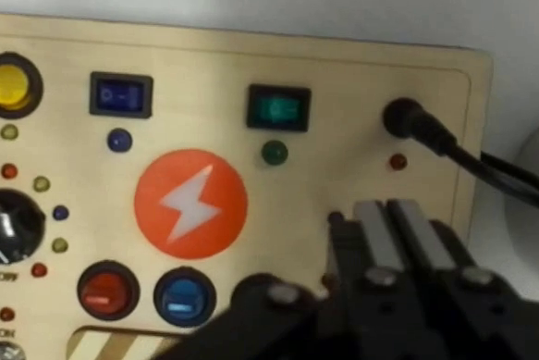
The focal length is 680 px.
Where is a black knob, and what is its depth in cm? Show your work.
Location: (1, 227)
Opposite edges: (2, 190), (2, 264)
Size in pixels = 264 − 190 = 74 px
Physical size ≈ 2.6 cm
Distance = focal length × physical size / size in pixels = 680 × 2.6 / 74 = 23.9 cm
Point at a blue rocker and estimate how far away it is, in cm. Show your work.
Location: (121, 94)
Opposite edges: (90, 92), (151, 98)
Size in pixels = √((151 − 90)² + (98 − 92)²) = 61 px
Physical size ≈ 2.1 cm
Distance = focal length × physical size / size in pixels = 680 × 2.1 / 61 = 23.4 cm
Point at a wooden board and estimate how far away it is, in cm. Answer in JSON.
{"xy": [222, 42], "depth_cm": 22.5}
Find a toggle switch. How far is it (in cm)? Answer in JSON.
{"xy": [6, 359], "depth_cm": 24.9}
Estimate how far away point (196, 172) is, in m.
0.233
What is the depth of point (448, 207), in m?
0.234
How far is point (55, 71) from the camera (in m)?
0.230
